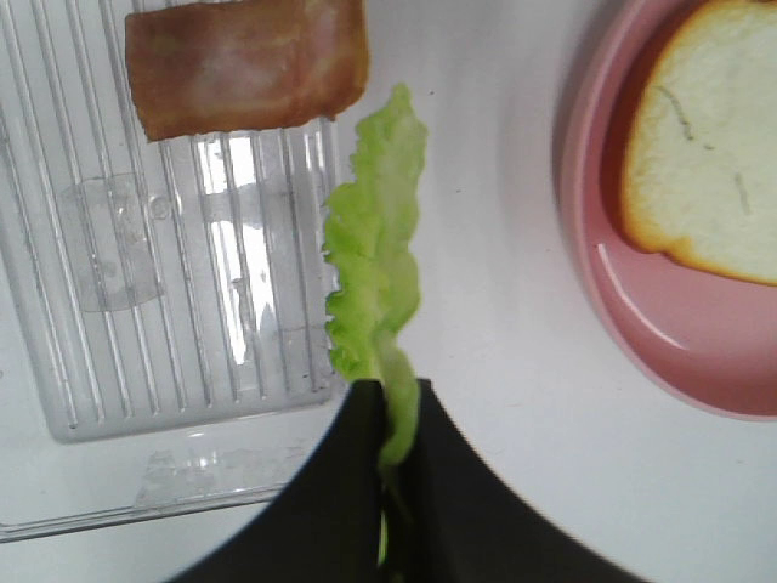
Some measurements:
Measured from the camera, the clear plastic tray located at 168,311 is 24 cm away.
